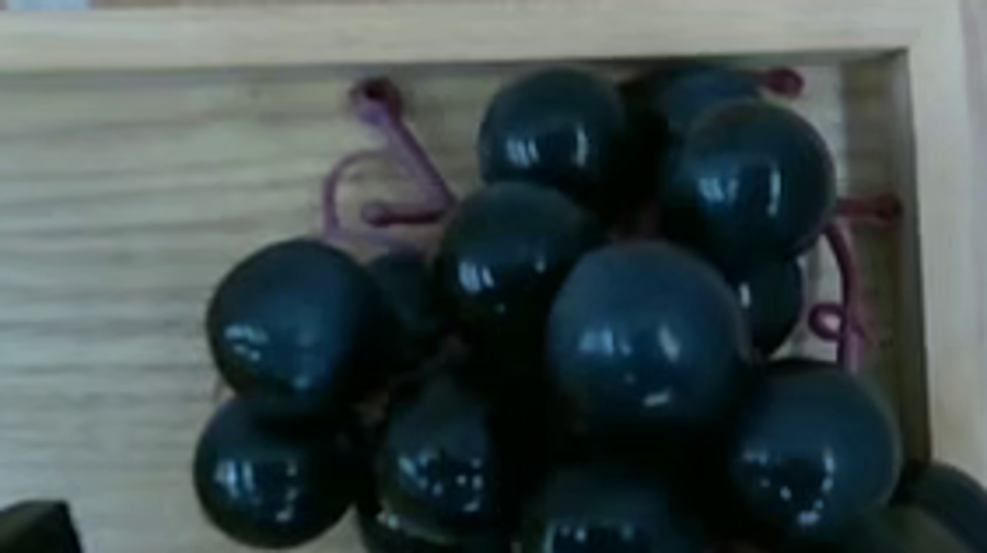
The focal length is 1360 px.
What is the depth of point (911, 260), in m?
0.186
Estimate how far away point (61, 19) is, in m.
0.178
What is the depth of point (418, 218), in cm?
19.3
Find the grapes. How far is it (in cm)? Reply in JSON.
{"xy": [614, 495], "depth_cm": 14.2}
